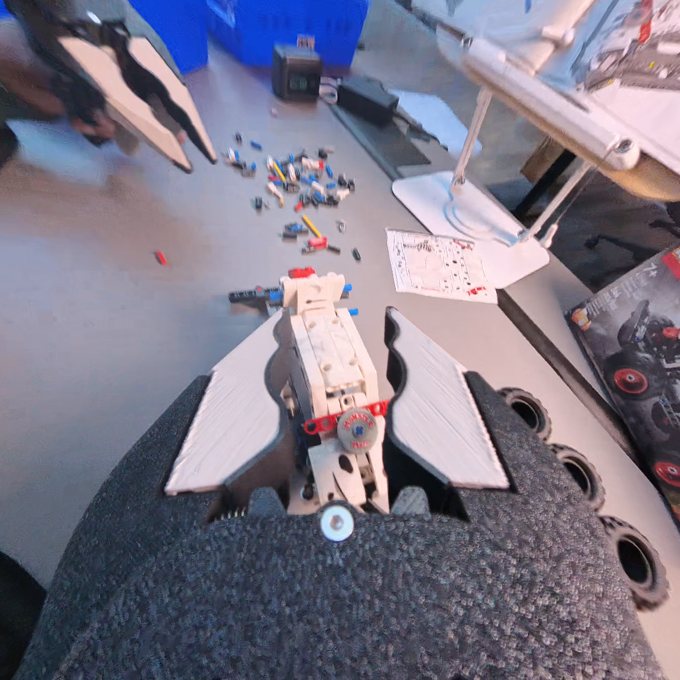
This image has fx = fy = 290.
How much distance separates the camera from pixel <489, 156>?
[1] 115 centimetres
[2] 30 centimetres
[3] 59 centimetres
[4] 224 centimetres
4
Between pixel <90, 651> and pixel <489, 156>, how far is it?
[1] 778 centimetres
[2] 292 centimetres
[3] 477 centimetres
2
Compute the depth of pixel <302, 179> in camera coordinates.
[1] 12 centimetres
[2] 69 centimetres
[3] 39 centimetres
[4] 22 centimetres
3
